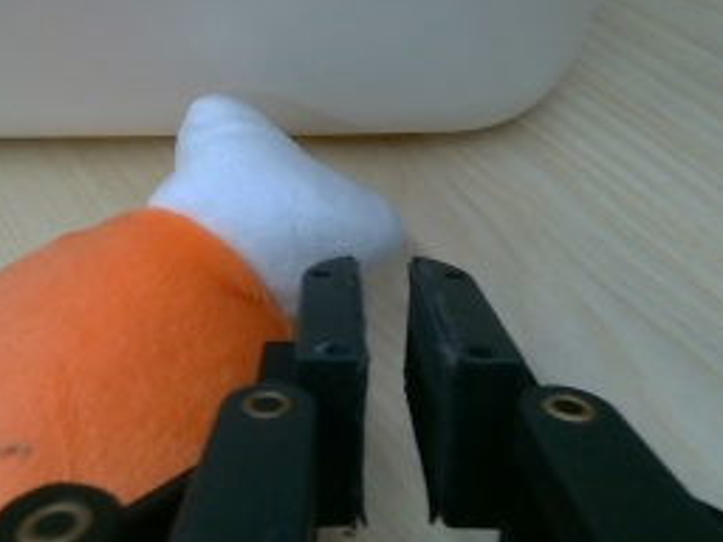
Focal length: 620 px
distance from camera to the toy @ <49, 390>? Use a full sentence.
In this image, the depth of the toy @ <49, 390> is roughly 8.7 centimetres.
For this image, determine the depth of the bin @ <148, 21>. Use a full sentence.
Relative to the camera, the bin @ <148, 21> sits at a depth of 13.0 centimetres.
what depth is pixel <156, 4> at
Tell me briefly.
Looking through the camera, pixel <156, 4> is about 12.6 centimetres away.
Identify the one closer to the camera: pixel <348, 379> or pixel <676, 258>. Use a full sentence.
Between pixel <348, 379> and pixel <676, 258>, the lens is nearest to pixel <348, 379>.
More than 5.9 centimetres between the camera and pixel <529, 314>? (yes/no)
yes
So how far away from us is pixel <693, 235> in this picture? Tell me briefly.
The camera's distance to pixel <693, 235> comes out to 15.7 centimetres.
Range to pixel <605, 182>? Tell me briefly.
Measured from the camera, pixel <605, 182> is 16.6 centimetres away.
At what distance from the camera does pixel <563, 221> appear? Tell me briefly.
Along the camera's viewing axis, pixel <563, 221> is 16.0 centimetres out.
